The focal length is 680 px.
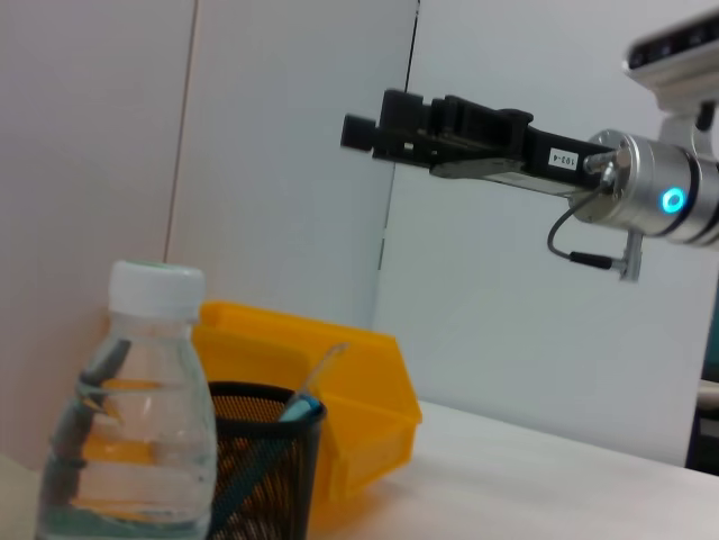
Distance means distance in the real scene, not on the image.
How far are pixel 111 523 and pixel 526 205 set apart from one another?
0.70m

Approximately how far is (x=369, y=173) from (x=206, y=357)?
0.44 m

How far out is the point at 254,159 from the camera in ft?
2.15

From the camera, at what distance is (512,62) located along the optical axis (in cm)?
84.6

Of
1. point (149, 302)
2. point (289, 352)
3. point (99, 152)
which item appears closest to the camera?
point (149, 302)

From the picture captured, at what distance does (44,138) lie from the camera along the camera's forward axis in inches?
18.01

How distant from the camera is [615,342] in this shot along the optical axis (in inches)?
31.25

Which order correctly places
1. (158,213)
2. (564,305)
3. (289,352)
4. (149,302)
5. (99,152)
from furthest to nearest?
(564,305)
(158,213)
(99,152)
(289,352)
(149,302)

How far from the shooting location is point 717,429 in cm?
236.6

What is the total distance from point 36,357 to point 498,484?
39.2 cm

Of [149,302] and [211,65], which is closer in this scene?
[149,302]

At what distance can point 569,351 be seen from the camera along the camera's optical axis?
816 millimetres

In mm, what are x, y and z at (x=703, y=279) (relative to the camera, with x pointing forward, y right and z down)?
(753, 383, 8)

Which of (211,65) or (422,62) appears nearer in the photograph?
(211,65)

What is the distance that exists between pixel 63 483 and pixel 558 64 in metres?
0.75

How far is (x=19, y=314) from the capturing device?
46.3 cm

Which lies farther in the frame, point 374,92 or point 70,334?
point 374,92

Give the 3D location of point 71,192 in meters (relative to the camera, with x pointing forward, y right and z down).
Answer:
(0.483, -0.196, -0.056)

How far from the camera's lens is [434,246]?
2.923 feet

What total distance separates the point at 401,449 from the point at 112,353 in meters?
0.33

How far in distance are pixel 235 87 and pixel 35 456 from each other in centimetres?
34.3

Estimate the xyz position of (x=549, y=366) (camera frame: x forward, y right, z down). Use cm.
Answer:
(82.6, 23.8, 11.3)

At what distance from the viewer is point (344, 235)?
83.2 cm
